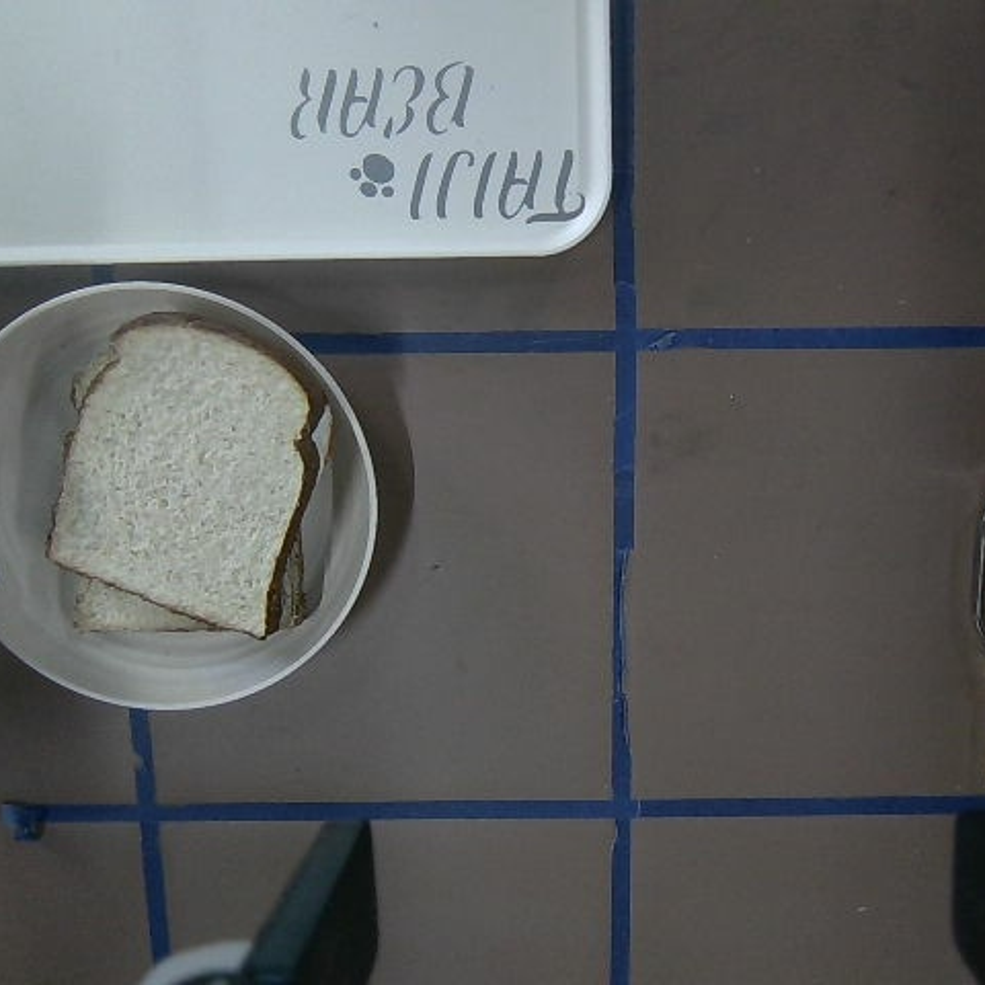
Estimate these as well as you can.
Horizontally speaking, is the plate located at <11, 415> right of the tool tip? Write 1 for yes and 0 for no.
0
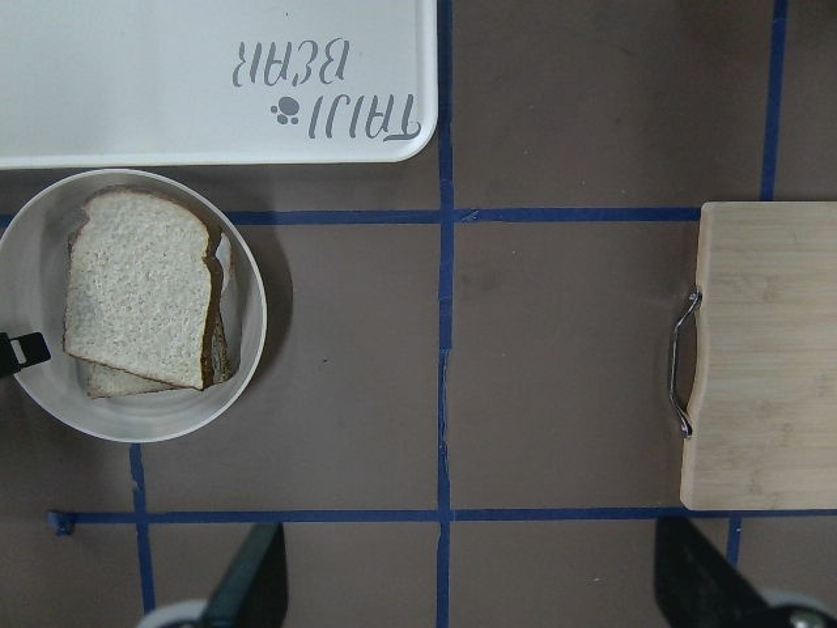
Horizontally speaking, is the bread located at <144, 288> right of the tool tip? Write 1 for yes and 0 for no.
0
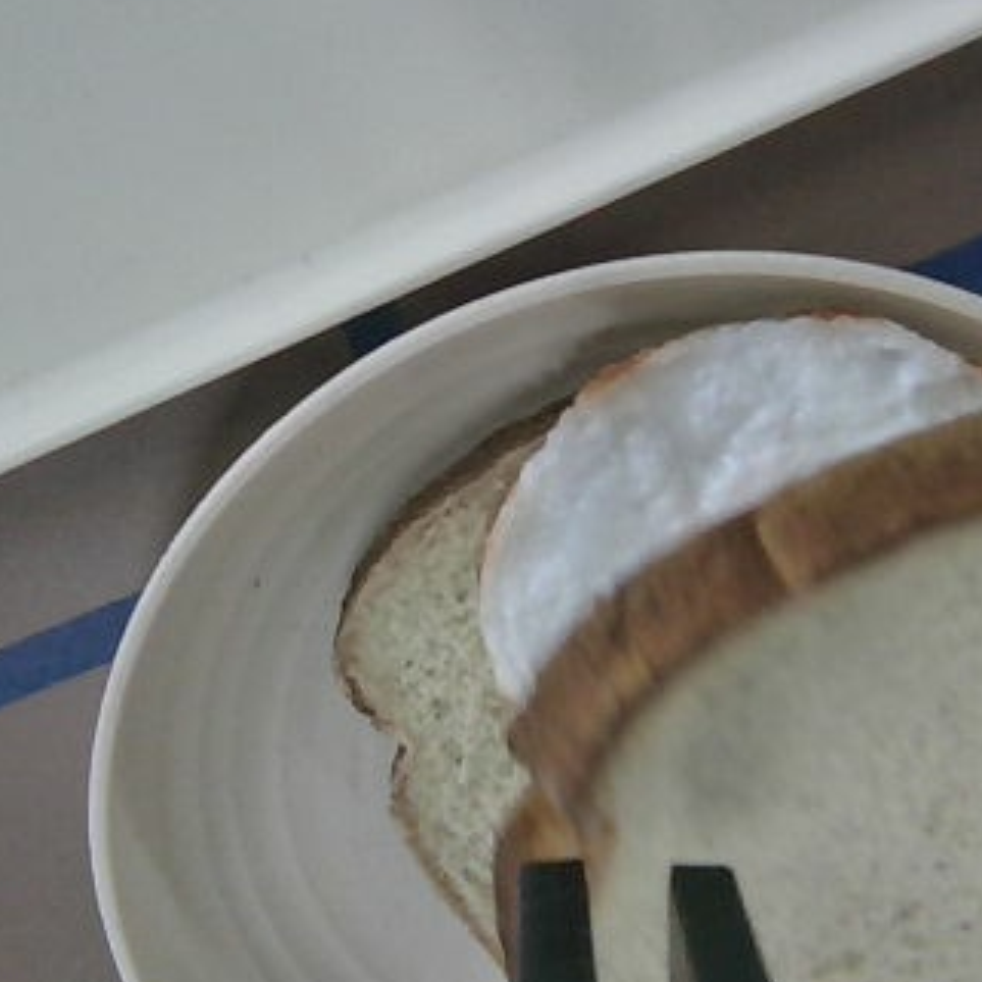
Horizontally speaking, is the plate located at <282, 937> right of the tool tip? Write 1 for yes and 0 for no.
0
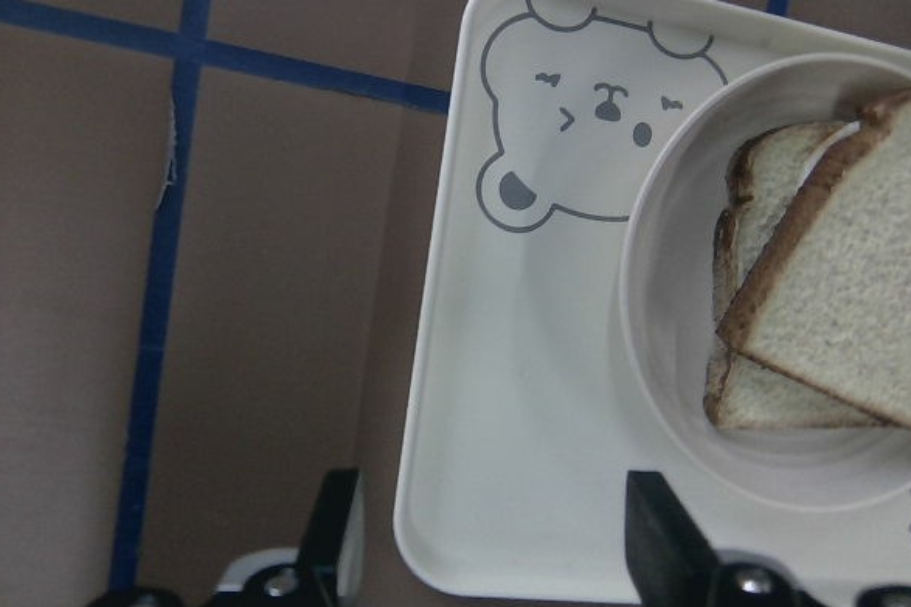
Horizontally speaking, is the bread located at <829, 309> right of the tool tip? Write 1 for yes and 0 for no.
1
